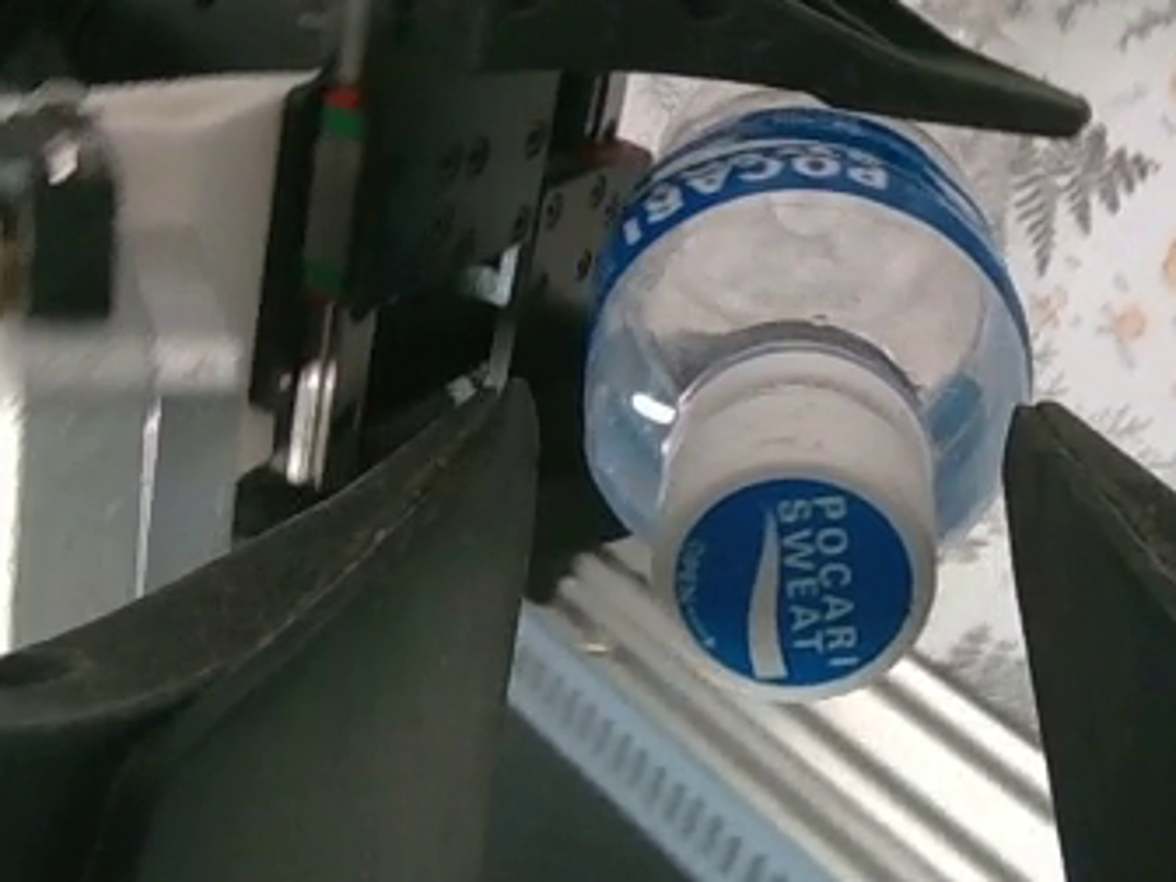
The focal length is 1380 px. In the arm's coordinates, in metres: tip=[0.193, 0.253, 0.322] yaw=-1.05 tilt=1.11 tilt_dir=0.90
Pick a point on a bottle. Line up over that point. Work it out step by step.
Bottle: at (813, 362)
Going straight down, the gripper lands at: (767, 420)
Error right in the picture ~ 0.002 m
Error up in the picture ~ 0.006 m
Picture right, in the arm's axes = (cos(yaw), sin(yaw)) = (cos(-1.05), sin(-1.05)) = (0.498, -0.867)
Picture up, in the arm's axes = (-sin(yaw), cos(yaw)) = (0.867, 0.498)
Move = error right * picture right + error up * picture up = 0.002 * (0.498, -0.867) + 0.006 * (0.867, 0.498) = (0.006, 0.001) m
New position = tip + move = (0.193, 0.253) + (0.006, 0.001) = (0.199, 0.254) m
Distance to move = sqrt(0.006**2 + 0.001**2) = 0.006 m
Lined up to begin with (within 0.02 m)? 0.006 < 0.02, so yes
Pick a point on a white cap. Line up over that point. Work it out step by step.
White cap: at (796, 547)
Going straight down, the gripper lands at: (767, 420)
Error right in the picture ~ 0.010 m
Error up in the picture ~ -0.013 m
Picture right, in the arm's axes = (cos(yaw), sin(yaw)) = (cos(-1.05), sin(-1.05)) = (0.498, -0.867)
Picture up, in the arm's axes = (-sin(yaw), cos(yaw)) = (0.867, 0.498)
Move = error right * picture right + error up * picture up = 0.010 * (0.498, -0.867) + (-0.013) * (0.867, 0.498) = (-0.006, -0.015) m
New position = tip + move = (0.193, 0.253) + (-0.006, -0.015) = (0.187, 0.238) m
Distance to move = sqrt((-0.006)**2 + (-0.015)**2) = 0.016 m
Lined up to begin with (within 0.02 m)? 0.016 < 0.02, so yes
